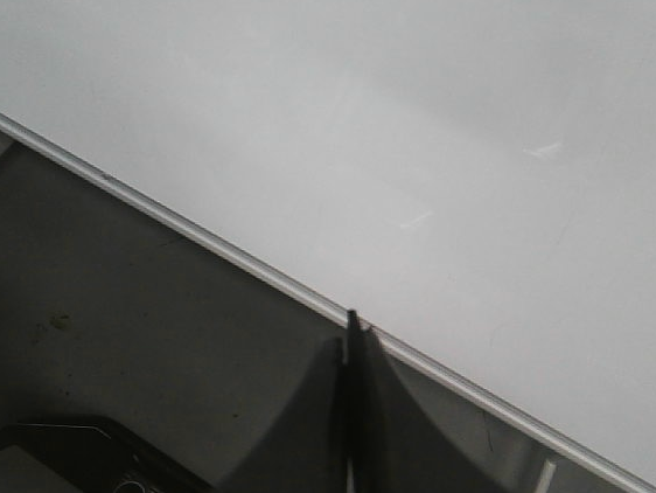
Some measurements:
farther from camera: the surface at (496, 185) or the surface at (137, 108)? Tell me briefly. -> The surface at (137, 108) is further away.
am i right that the surface at (91, 258) is further from camera than the surface at (259, 56)
Write 1 for yes and 0 for no. -> 1
So how far away from us is the surface at (28, 221) in this picture? Tell me briefly. -> It's roughly 49.0in from the lens.
Tell me the distance from the camera to the surface at (272, 254). Tell me briefly. -> 18.8in.
Checking: how far is the surface at (441, 345) from my camera right now? Tell me briefly. -> It's about 17.7in away.
